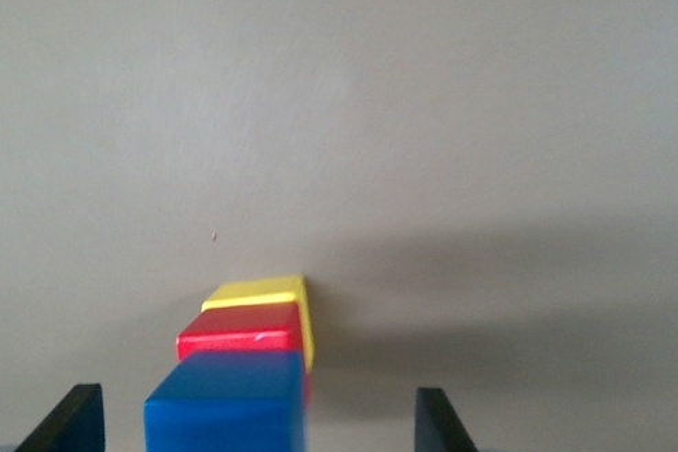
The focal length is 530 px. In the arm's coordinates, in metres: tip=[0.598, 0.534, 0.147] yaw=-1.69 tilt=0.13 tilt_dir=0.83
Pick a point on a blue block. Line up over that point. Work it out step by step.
Blue block: at (224, 440)
Spot straight below the gripper: (270, 389)
Error right in the picture ≈ -0.013 m
Error up in the picture ≈ -0.014 m
Picture right, in the arm's axes = (cos(yaw), sin(yaw)) = (cos(-1.69), sin(-1.69)) = (-0.119, -0.993)
Picture up, in the arm's axes = (-sin(yaw), cos(yaw)) = (0.993, -0.119)
Move = error right * picture right + error up * picture up = -0.013 * (-0.119, -0.993) + (-0.014) * (0.993, -0.119) = (-0.012, 0.015) m
Goal = tip + move = (0.598, 0.534) + (-0.012, 0.015) = (0.586, 0.549) m
Distance to move = sqrt((-0.012)^2 + 0.015^2) = 0.019 m
Already lined up (within 0.02 m)? 0.019 < 0.02, so yes
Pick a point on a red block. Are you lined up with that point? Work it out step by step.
Red block: at (242, 329)
Spot straight below the gripper: (270, 389)
Error right in the picture ≈ -0.019 m
Error up in the picture ≈ 0.007 m
Picture right, in the arm's axes = (cos(yaw), sin(yaw)) = (cos(-1.69), sin(-1.69)) = (-0.119, -0.993)
Picture up, in the arm's axes = (-sin(yaw), cos(yaw)) = (0.993, -0.119)
Move = error right * picture right + error up * picture up = -0.019 * (-0.119, -0.993) + 0.007 * (0.993, -0.119) = (0.009, 0.018) m
Goal = tip + move = (0.598, 0.534) + (0.009, 0.018) = (0.607, 0.552) m
Distance to move = sqrt(0.009^2 + 0.018^2) = 0.02012 m
Lined up (within 0.02 m)? 0.02012 >= 0.02, so no
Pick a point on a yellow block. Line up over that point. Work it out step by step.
Yellow block: at (260, 290)
Spot straight below the gripper: (270, 389)
Error right in the picture ≈ -0.022 m
Error up in the picture ≈ 0.010 m
Picture right, in the arm's axes = (cos(yaw), sin(yaw)) = (cos(-1.69), sin(-1.69)) = (-0.119, -0.993)
Picture up, in the arm's axes = (-sin(yaw), cos(yaw)) = (0.993, -0.119)
Move = error right * picture right + error up * picture up = -0.022 * (-0.119, -0.993) + 0.010 * (0.993, -0.119) = (0.013, 0.021) m
Goal = tip + move = (0.598, 0.534) + (0.013, 0.021) = (0.611, 0.555) m
Distance to move = sqrt(0.013^2 + 0.021^2) = 0.025 m
Already lined up (within 0.02 m)? 0.025 >= 0.02, so no
